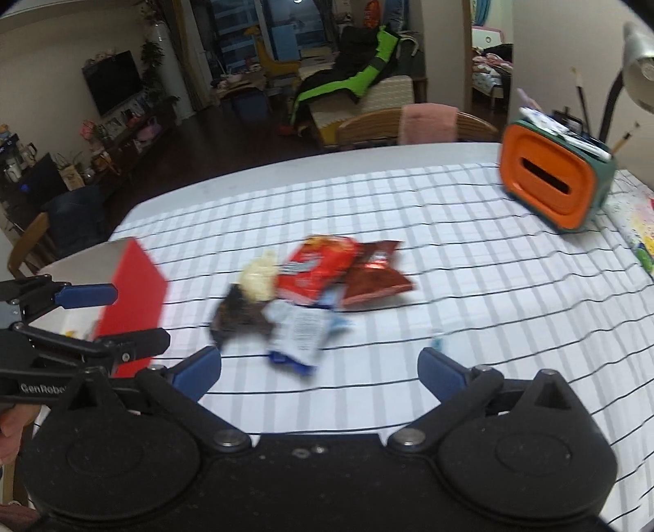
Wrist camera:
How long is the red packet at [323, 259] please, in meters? around 0.102 m
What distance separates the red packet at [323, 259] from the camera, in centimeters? The red packet at [323, 259] sits about 35.0 cm away.
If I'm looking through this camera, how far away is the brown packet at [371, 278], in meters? The depth is 0.334 m.
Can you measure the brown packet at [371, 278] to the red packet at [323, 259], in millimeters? roughly 59 mm
